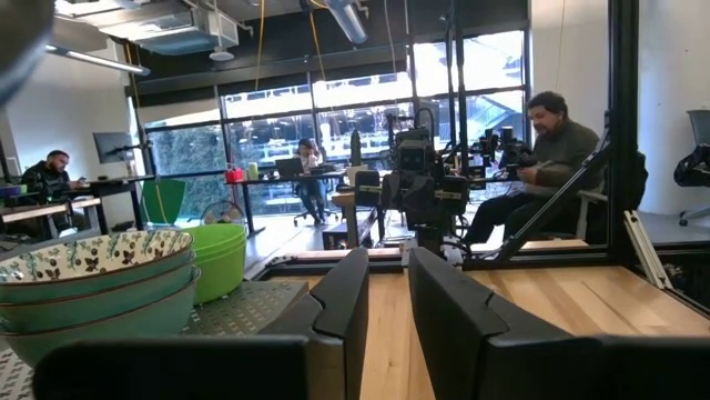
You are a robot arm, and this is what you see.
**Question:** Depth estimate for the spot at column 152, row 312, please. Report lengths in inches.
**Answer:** 9.0 in

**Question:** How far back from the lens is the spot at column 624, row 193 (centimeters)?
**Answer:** 66.1 cm

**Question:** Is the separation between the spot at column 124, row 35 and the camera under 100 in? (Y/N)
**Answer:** N

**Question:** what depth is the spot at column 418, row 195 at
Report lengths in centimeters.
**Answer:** 57.2 cm

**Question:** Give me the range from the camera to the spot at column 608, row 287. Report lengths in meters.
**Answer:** 0.605 m

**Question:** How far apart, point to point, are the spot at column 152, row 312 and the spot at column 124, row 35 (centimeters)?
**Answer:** 490.0 cm

